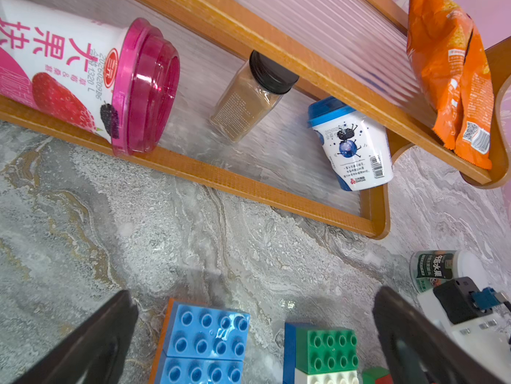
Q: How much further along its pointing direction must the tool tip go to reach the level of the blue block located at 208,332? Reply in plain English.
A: In the pointing direction, the distance still to close between the jaws and the blue block located at 208,332 is 5.4 cm.
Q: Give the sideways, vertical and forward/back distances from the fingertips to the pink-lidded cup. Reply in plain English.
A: Using the gripper's own axes, the move from the fingertips to the pink-lidded cup is 10.8 cm left, 6.3 cm up and 10.4 cm forward.
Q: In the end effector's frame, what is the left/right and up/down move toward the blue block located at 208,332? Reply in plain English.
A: The end effector points straight at the blue block located at 208,332 after shifting 3.7 cm left and 11.3 cm down.
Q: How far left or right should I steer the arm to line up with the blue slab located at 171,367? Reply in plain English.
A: Centering the tool tip on the blue slab located at 171,367 calls for a sideways translation of 6.0 cm left.
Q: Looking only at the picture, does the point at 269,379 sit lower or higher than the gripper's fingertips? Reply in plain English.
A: In the picture, the point at 269,379 appears lower than the gripper's fingertips.
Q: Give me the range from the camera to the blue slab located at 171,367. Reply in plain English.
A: In camera coordinates, the blue slab located at 171,367 has a depth of 17.5 cm.
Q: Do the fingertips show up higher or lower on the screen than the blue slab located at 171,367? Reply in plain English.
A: In the frame, the fingertips appear higher than the blue slab located at 171,367.
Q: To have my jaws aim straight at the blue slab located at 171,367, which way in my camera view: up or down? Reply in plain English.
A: For pointing at the blue slab located at 171,367, the required shift in the wrist image is down.
